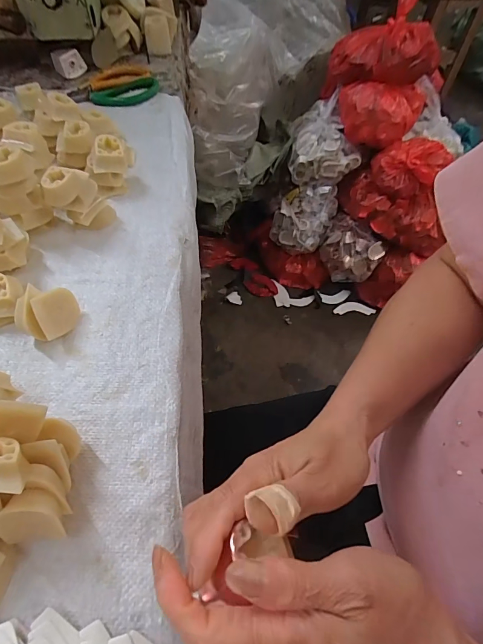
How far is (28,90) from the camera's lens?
47.4 cm

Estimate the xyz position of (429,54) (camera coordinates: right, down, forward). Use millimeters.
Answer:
(493, -701, 1116)

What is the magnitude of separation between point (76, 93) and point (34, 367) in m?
0.458

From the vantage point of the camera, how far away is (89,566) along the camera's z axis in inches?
8.76

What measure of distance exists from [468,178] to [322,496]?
238mm

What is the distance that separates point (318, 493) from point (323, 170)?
1136 mm

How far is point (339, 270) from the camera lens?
1.218 metres

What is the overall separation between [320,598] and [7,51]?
33.99 inches

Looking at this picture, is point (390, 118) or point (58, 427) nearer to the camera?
point (58, 427)

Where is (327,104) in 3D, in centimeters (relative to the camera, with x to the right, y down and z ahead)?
(24.8, -64.1, 120.7)

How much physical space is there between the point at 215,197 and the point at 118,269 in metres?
0.797

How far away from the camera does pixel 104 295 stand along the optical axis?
0.358 meters

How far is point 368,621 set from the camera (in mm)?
139

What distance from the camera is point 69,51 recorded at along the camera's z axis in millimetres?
586

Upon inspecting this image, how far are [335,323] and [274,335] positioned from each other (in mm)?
211

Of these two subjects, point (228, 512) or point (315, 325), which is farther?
point (315, 325)

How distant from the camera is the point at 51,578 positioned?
0.216 m

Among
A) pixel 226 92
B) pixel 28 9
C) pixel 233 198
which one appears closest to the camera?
pixel 28 9

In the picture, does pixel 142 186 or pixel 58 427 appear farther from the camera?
pixel 142 186

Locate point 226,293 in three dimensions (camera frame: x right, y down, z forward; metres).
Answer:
(-0.058, -0.088, 1.281)

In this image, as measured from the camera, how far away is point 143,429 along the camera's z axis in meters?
0.283

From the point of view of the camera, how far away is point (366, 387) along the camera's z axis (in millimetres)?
249

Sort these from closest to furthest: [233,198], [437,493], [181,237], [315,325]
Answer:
[437,493], [181,237], [233,198], [315,325]
